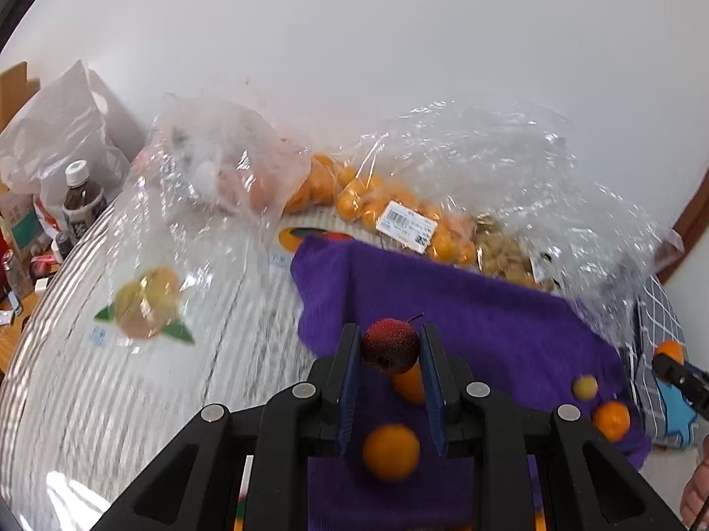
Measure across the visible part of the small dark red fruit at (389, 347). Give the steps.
Real span ≈ 2.2 cm
Endpoints: (376, 368), (407, 322)
Span in the image = √((407 − 376)² + (368 − 322)²) = 55 px
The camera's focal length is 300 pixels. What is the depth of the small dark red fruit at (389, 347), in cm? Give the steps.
Distance = focal length × real span / span in the image = 300 × 2.2 / 55 = 12.0 cm
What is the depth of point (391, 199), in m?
0.329
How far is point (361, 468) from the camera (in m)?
0.143
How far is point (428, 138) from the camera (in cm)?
32.7
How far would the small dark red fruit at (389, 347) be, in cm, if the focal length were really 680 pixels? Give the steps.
Distance = focal length × real span / span in the image = 680 × 2.2 / 55 = 27.2 cm
